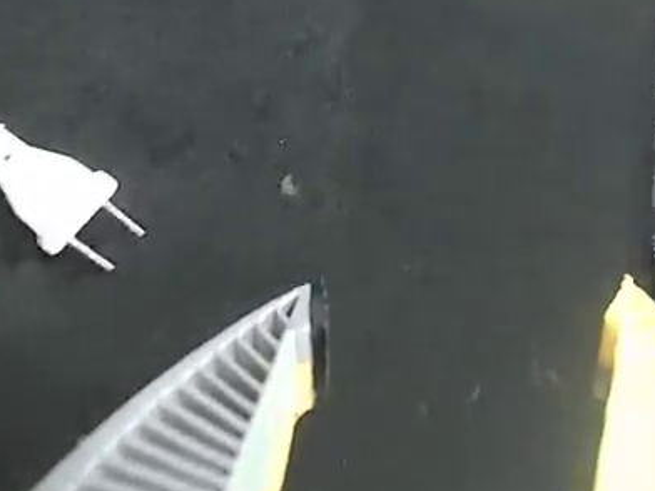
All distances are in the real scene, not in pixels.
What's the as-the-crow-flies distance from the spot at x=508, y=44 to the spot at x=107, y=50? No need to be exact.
184 mm
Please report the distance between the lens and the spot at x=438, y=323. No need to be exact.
302 mm
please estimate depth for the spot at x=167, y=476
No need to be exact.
90 mm
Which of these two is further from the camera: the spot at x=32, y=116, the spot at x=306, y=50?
the spot at x=306, y=50
